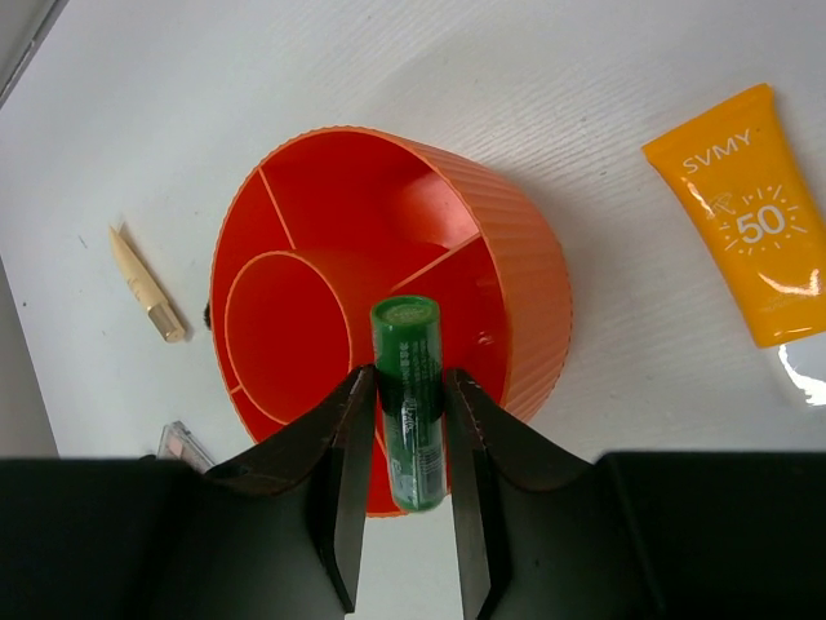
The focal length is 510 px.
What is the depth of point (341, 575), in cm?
8.7
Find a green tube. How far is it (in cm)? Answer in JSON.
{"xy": [405, 322], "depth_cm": 13.0}
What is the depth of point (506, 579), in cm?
6.2
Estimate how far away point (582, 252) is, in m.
0.230
